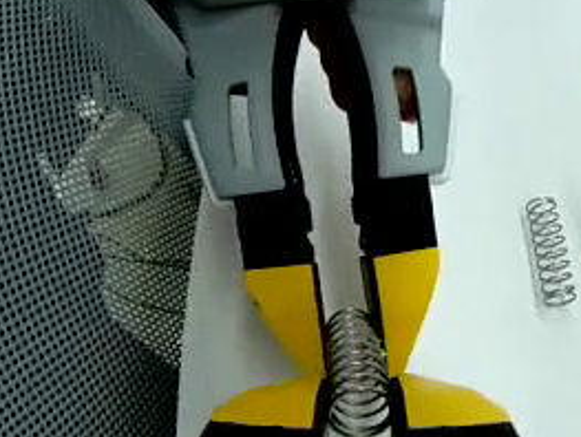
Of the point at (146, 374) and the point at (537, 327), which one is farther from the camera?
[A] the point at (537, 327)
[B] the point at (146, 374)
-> B
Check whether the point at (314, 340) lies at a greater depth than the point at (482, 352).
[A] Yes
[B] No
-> B
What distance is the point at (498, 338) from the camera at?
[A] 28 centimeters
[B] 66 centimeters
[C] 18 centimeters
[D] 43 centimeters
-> C
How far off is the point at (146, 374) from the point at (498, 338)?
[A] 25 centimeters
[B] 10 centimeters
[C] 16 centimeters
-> C
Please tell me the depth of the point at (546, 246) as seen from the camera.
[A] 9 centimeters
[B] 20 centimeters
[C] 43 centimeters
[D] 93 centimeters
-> B
